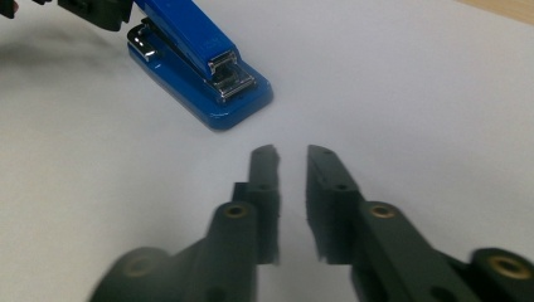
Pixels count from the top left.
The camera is 12.6 cm above the tabletop.
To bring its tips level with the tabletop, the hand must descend 3.2 cm.
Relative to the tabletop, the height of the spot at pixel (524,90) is 0.0 cm.
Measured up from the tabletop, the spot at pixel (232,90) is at 1.6 cm.
